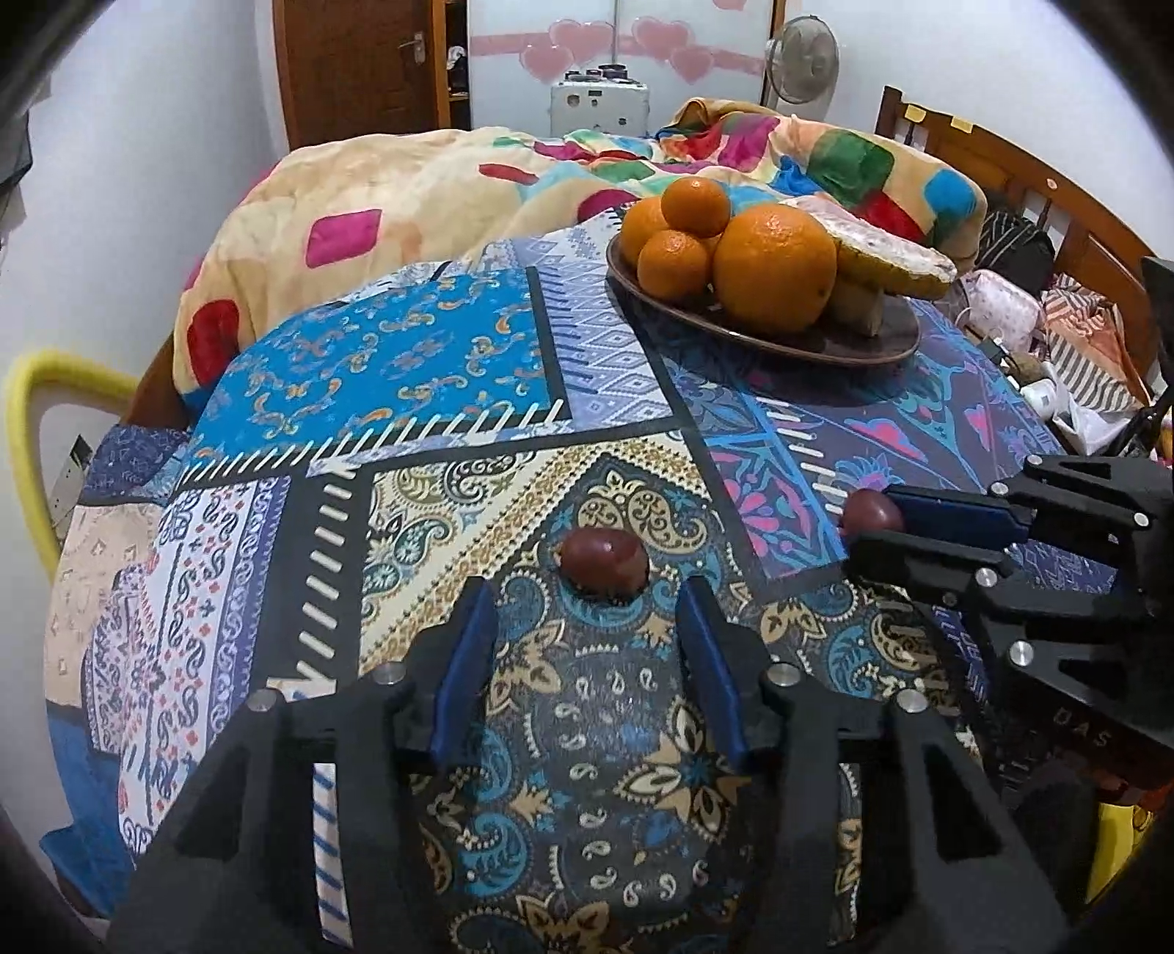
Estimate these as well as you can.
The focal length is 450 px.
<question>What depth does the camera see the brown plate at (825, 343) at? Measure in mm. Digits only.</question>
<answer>206</answer>
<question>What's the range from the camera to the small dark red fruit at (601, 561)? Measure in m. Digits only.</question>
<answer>0.122</answer>
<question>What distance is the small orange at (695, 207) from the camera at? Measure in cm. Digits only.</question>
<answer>17.5</answer>
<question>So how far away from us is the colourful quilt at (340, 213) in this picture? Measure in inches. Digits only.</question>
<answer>16.2</answer>
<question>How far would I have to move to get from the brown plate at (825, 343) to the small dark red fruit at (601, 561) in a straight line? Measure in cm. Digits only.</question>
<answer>17.4</answer>
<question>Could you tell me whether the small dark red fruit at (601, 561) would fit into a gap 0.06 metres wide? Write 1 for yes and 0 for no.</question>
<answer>1</answer>
